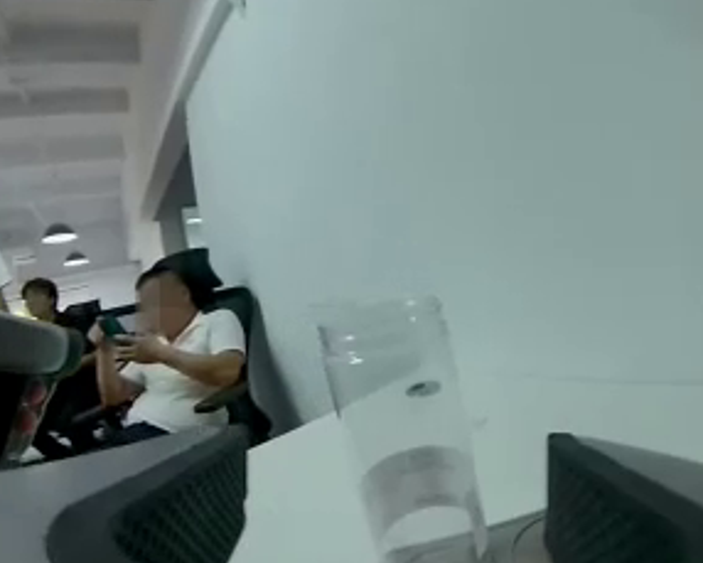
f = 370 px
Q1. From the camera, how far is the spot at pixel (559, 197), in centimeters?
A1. I'd say 45.5 cm.

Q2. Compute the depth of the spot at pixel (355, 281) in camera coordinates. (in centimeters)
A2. It's about 90.4 cm away.

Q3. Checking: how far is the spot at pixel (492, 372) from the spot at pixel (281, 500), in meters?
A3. The distance is about 0.396 m.

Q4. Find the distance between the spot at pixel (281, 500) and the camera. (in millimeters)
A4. 418 mm.

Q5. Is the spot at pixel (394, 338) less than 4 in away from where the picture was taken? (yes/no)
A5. no

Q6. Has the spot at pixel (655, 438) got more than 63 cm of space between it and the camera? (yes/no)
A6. no

